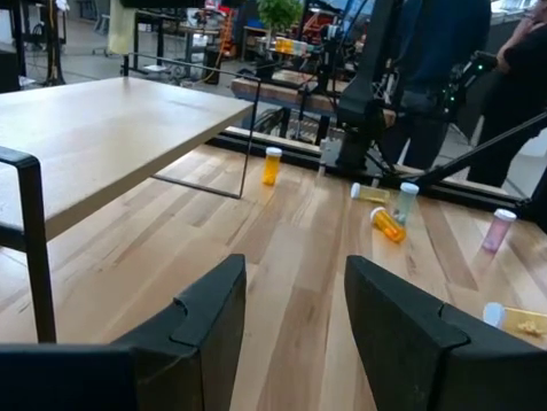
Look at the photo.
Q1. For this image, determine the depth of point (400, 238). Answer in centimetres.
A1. 52.7

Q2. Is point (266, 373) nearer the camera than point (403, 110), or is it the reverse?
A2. point (266, 373)

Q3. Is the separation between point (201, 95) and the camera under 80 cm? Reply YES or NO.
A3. YES.

